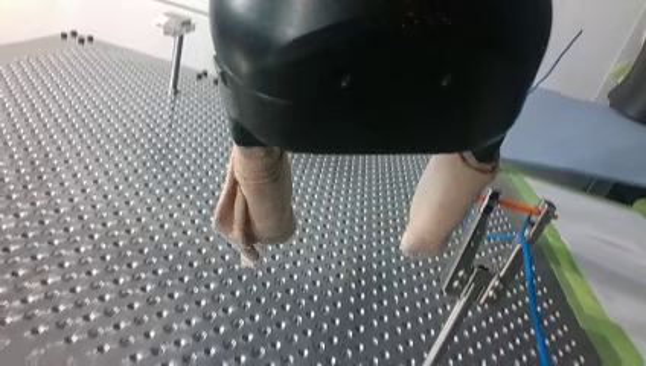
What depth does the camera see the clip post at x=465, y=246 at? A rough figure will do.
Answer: Roughly 23 centimeters.
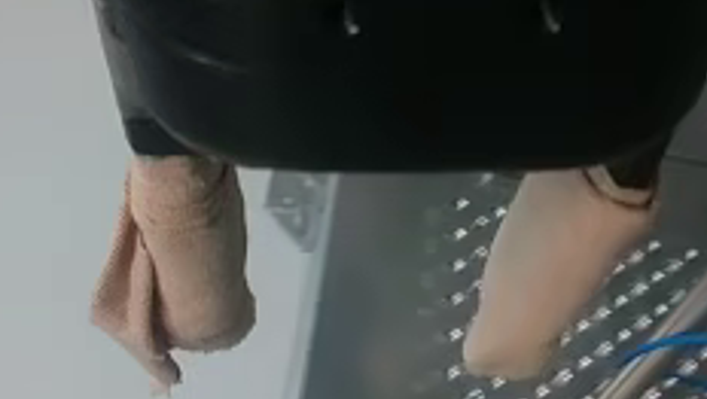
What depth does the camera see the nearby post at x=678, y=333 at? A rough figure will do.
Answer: Roughly 30 centimeters.
